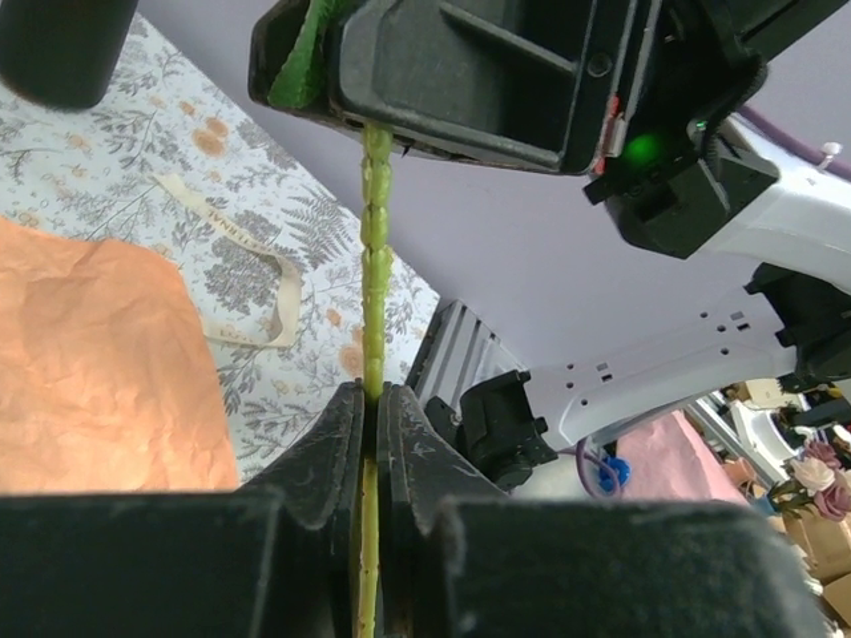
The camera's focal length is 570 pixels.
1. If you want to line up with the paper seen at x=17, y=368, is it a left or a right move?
left
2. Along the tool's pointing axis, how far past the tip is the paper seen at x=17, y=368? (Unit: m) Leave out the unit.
0.135
